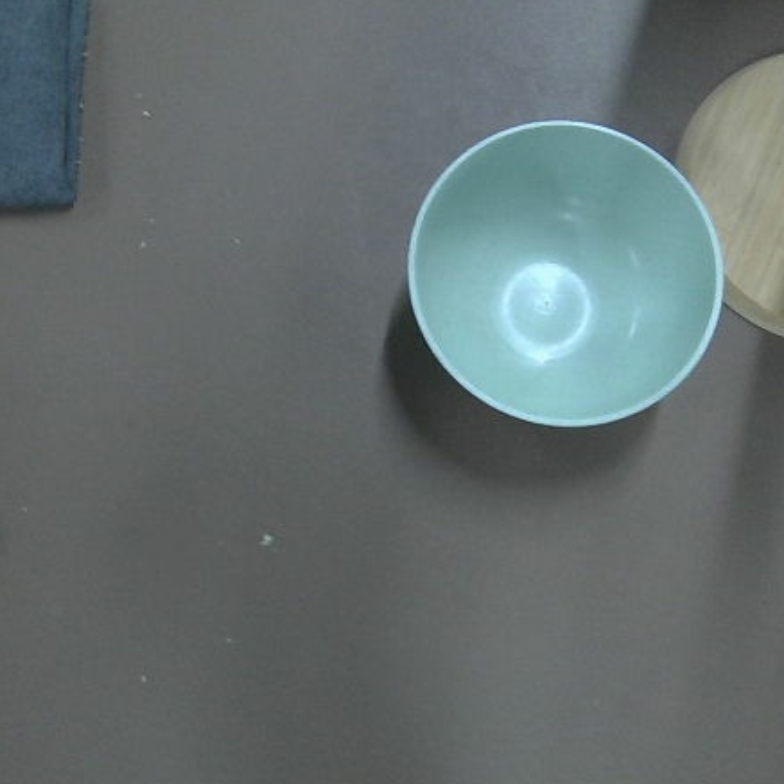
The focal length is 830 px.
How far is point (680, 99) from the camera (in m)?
0.424
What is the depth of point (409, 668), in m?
0.384
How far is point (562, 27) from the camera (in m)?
0.427
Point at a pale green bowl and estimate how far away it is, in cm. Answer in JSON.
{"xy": [566, 271], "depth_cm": 40.0}
